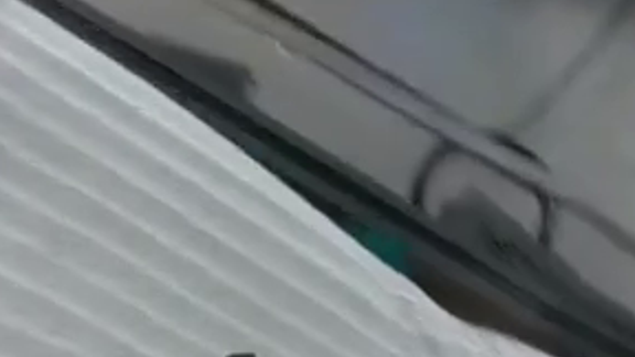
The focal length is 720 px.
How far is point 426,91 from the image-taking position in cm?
173.2

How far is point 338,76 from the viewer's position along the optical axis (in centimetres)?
163.8

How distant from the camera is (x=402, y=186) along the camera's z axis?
1512 millimetres

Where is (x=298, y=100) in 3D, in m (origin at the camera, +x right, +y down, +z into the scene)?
(-0.037, -0.160, 1.545)

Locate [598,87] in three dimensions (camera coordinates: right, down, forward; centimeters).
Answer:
(81.0, -25.9, 206.3)

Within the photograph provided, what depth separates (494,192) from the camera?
156.0 centimetres

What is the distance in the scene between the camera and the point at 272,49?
1.609 m

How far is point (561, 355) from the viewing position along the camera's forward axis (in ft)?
0.795

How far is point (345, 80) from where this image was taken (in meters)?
1.633

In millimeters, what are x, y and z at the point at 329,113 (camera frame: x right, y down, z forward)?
(28, -133, 1553)

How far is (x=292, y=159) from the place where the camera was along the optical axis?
0.241 metres

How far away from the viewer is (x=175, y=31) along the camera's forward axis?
152.3 cm
